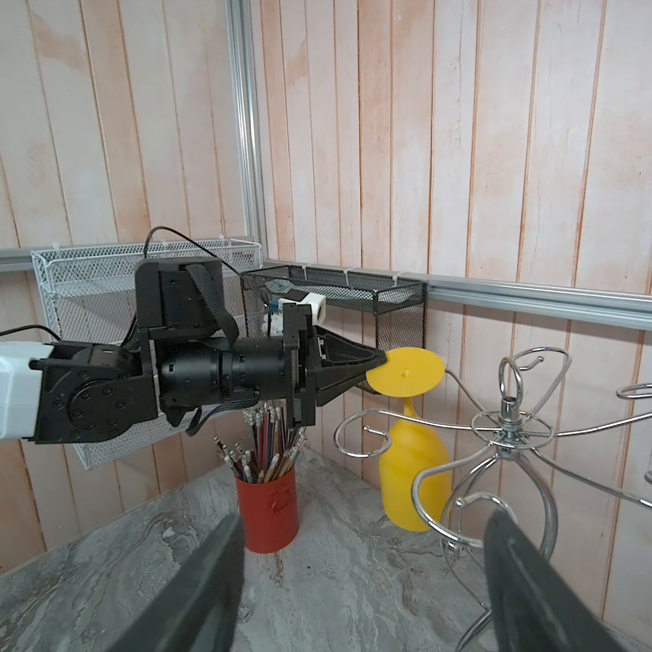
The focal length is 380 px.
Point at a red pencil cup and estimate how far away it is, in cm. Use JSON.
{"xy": [267, 501], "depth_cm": 56.0}
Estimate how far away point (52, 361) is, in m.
0.27
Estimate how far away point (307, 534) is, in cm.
61.3
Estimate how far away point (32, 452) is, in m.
0.62
